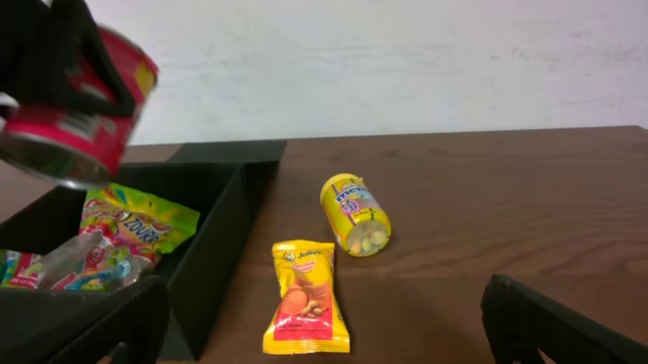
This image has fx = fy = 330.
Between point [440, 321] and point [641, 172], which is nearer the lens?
Point [440, 321]
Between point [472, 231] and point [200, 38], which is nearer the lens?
Point [472, 231]
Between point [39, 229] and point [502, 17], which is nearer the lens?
Point [39, 229]
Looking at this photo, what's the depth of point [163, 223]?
35 centimeters
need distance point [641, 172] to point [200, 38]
69 centimeters
